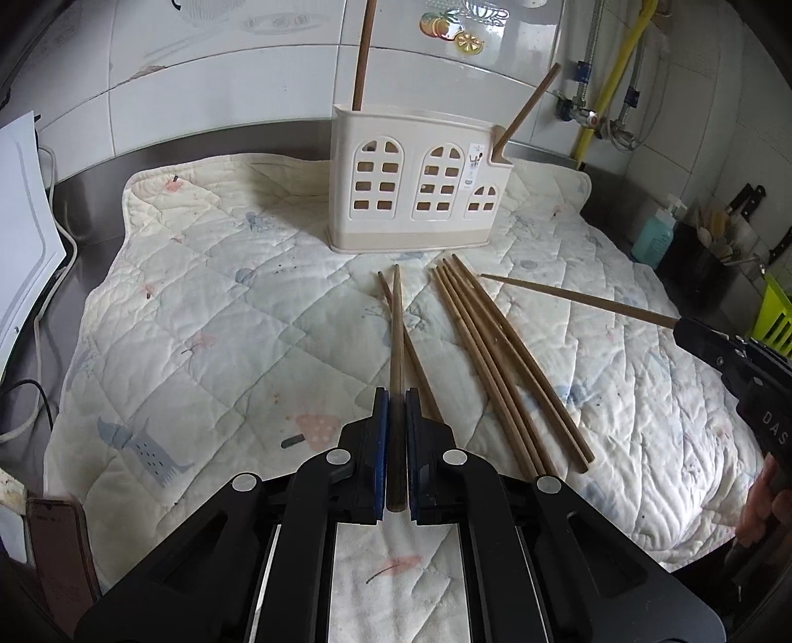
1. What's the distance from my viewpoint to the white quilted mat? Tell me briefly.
About 205mm from the camera.
